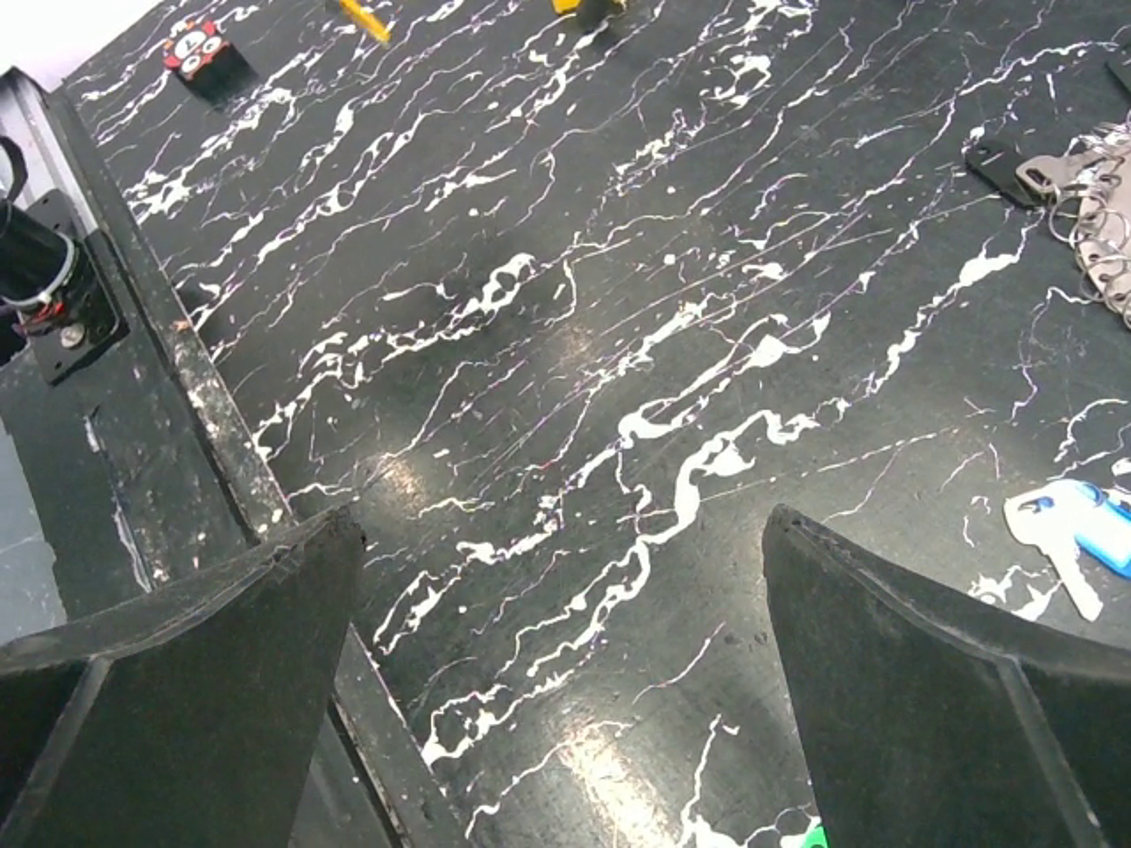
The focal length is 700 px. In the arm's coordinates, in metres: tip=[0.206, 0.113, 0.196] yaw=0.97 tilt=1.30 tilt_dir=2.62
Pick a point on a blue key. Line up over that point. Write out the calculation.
Blue key: at (1061, 527)
Where the gripper would land: (675, 639)
Offset right in the picture ≈ 0.162 m
Offset up in the picture ≈ 0.037 m
Picture right, in the arm's axes = (cos(yaw), sin(yaw)) = (cos(0.97), sin(0.97)) = (0.565, 0.825)
Picture up, in the arm's axes = (-sin(yaw), cos(yaw)) = (-0.825, 0.565)
Move = offset right * picture right + offset up * picture up = 0.162 * (0.565, 0.825) + 0.037 * (-0.825, 0.565) = (0.061, 0.155) m
Goal = tip + move = (0.206, 0.113) + (0.061, 0.155) = (0.267, 0.268) m
Distance to move = sqrt(0.061^2 + 0.155^2) = 0.167 m
Already lined up (within 0.02 m)? 0.167 >= 0.02, so no
